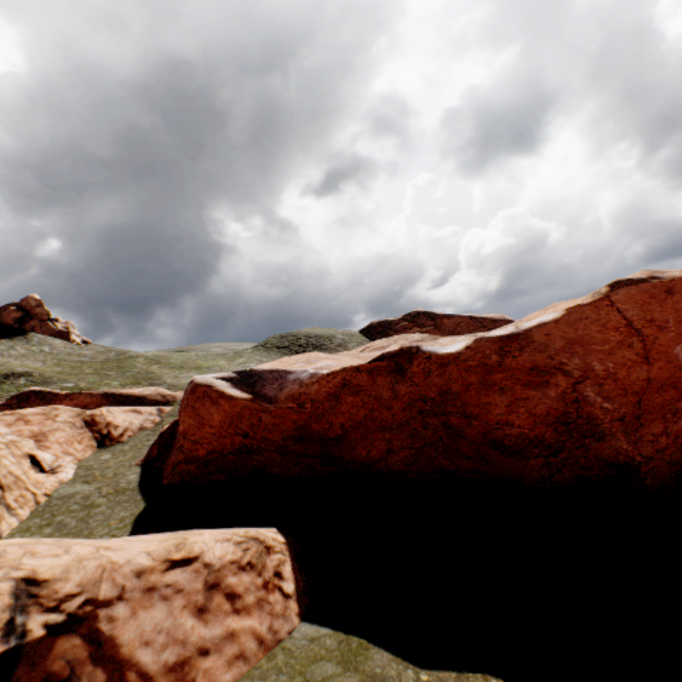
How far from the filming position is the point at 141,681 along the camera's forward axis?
10.7 metres

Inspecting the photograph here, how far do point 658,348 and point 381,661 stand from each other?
1515 centimetres

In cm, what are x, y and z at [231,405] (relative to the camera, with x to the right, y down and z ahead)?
(-527, 315, 2200)

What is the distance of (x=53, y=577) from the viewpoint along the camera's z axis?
1162cm

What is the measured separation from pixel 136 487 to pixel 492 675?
18942mm

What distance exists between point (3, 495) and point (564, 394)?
24.9 m

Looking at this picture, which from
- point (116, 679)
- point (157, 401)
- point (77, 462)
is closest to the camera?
point (116, 679)

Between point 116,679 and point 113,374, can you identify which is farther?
point 113,374

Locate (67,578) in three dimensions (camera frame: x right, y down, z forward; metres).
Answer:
(-7.03, 6.12, 11.73)

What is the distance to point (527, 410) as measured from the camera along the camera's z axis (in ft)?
60.4

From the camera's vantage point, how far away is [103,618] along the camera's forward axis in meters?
11.3

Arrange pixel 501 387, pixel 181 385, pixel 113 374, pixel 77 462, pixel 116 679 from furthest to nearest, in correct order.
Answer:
1. pixel 113 374
2. pixel 181 385
3. pixel 77 462
4. pixel 501 387
5. pixel 116 679

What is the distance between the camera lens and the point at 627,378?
1807cm

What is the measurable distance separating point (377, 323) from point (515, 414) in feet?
172

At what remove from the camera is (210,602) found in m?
12.7

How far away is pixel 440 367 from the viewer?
19.1 metres

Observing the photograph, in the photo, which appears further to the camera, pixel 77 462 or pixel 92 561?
pixel 77 462

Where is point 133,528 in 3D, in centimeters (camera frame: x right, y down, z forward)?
(-886, 802, 1945)

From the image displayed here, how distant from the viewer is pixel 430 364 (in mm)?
19273

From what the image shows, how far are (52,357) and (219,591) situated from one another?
196 ft

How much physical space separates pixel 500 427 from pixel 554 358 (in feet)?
11.6

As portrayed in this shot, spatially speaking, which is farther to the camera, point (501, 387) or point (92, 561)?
point (501, 387)

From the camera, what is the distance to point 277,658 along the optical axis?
479 inches
